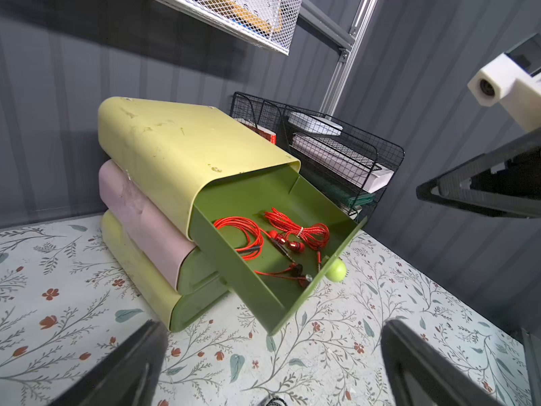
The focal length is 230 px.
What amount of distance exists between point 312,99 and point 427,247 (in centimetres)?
55.3

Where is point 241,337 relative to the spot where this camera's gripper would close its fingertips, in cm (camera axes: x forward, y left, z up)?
(23.4, 4.1, -13.2)

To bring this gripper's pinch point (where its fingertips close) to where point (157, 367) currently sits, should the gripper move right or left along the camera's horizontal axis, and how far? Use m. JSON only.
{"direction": "left", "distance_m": 0.045}

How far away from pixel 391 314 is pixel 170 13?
26.07 inches

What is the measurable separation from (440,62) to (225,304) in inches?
29.61

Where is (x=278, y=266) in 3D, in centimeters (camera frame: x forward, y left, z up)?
(25.3, -0.9, -6.6)

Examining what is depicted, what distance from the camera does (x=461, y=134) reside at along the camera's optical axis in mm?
586

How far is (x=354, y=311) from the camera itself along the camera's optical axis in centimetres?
43.7

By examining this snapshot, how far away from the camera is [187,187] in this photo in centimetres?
20.5

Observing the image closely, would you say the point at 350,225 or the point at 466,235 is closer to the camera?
the point at 350,225

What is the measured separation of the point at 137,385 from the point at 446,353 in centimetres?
54.4

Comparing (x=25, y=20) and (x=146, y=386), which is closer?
(x=146, y=386)

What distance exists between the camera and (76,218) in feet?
1.370

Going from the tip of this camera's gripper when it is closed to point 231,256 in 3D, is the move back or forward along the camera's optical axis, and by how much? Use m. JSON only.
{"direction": "forward", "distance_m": 0.094}

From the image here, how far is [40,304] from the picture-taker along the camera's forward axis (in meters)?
0.284

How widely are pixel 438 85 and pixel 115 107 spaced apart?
0.735 m

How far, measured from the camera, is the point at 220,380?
11.01 inches

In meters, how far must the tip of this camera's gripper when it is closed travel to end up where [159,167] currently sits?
0.186

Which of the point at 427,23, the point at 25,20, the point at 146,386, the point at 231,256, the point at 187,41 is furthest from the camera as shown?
the point at 427,23

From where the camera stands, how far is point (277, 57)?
22.65 inches

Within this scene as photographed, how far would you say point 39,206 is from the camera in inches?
15.53

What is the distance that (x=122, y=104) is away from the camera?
268 mm

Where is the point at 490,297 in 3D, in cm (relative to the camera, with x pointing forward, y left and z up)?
(59.1, -57.1, -23.0)

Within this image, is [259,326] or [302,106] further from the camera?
[302,106]

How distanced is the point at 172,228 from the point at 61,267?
0.735ft

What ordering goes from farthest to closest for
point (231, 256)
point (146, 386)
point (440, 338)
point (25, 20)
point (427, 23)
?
point (427, 23) > point (440, 338) > point (25, 20) > point (231, 256) > point (146, 386)

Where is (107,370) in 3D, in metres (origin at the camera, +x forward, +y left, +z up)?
(0.067, 0.048, -0.046)
